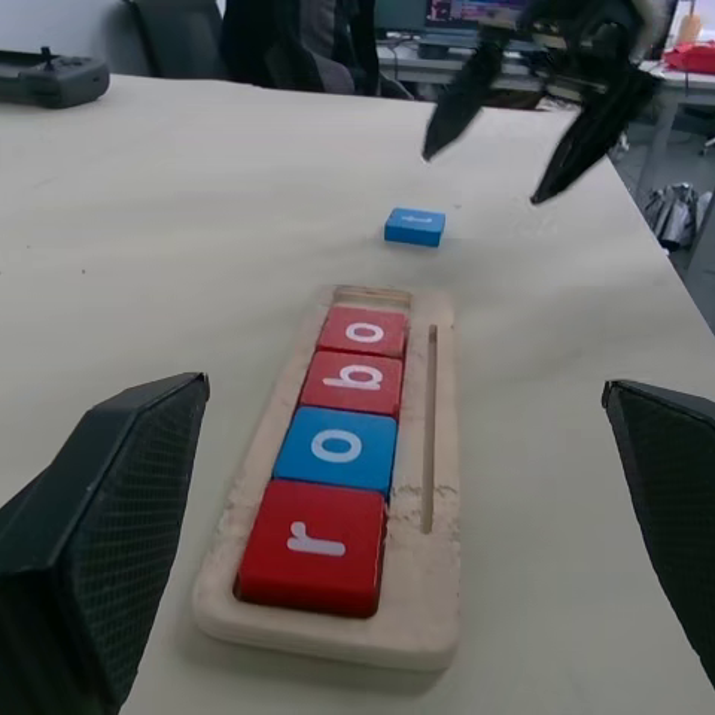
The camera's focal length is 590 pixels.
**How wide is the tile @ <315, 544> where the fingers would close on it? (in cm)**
3.0 centimetres

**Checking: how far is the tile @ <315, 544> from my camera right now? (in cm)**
13.4 centimetres

